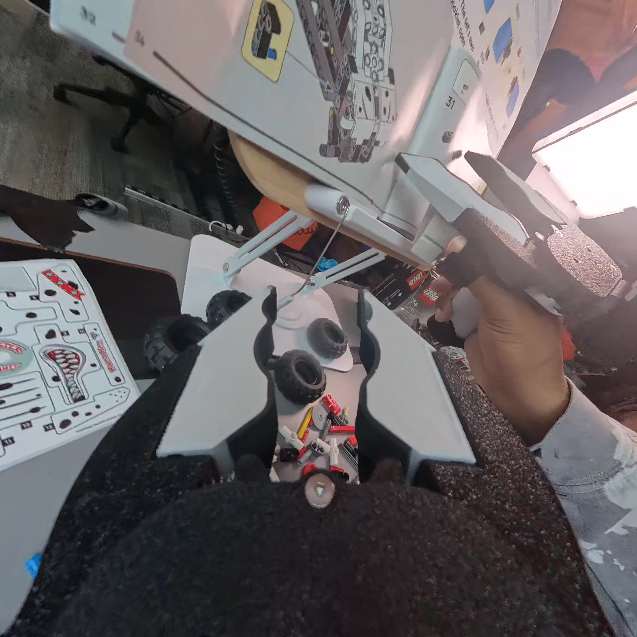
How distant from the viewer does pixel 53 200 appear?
23.0 cm

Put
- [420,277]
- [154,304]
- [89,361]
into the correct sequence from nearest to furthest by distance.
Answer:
[89,361] → [154,304] → [420,277]

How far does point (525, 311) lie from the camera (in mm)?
179

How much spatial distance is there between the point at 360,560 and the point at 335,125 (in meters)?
0.177

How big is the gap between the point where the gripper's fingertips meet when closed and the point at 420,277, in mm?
298

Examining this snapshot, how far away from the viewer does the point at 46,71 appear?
1.583 m

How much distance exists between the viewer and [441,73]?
193 mm

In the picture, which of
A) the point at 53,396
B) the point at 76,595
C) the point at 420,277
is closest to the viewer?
the point at 76,595

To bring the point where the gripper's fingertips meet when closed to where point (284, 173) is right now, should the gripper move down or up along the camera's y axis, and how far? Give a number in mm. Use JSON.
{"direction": "up", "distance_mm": 67}

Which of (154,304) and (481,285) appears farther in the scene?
(154,304)

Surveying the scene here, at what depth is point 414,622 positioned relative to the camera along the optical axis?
3.8cm

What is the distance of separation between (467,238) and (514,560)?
0.171 meters

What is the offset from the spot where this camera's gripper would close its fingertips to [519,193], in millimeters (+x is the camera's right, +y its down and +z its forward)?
(159, -84, 59)

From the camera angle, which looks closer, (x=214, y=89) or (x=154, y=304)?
(x=214, y=89)

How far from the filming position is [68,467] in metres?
0.138

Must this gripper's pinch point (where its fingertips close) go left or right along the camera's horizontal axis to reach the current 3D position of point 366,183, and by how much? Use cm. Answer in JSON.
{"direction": "right", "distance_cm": 3.2}

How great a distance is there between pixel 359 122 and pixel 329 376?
0.248 m

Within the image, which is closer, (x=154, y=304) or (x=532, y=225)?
(x=532, y=225)

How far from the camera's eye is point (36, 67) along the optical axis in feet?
5.052

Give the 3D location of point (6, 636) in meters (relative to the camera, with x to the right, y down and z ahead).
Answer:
(-0.115, 0.118, 0.099)

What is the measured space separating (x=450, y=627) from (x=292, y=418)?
0.222 metres

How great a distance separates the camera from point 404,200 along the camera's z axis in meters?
0.222

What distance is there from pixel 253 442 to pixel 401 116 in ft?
0.695

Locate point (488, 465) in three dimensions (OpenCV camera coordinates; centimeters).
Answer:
(3.8, 3.3, 6.0)

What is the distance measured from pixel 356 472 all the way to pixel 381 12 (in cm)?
32.9

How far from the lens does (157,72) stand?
93 millimetres

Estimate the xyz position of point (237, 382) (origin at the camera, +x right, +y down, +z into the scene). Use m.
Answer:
(-0.024, 0.019, 0.080)
